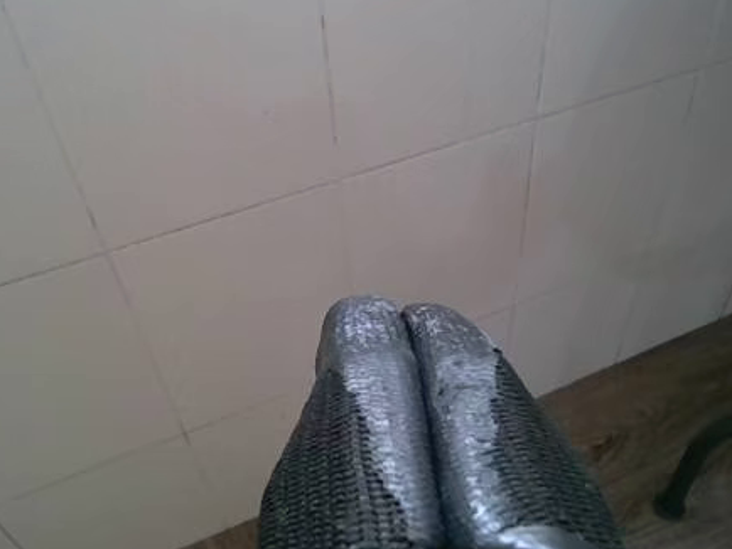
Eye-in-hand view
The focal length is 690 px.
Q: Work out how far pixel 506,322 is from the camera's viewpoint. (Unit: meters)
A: Close to 0.800 m.
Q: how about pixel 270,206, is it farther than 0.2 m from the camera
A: Yes
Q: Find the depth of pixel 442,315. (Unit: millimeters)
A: 84 mm, roughly.
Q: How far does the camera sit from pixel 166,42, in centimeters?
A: That's 43.3 cm.
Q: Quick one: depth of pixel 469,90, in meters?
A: Around 0.563 m.
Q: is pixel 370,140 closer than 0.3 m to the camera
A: No
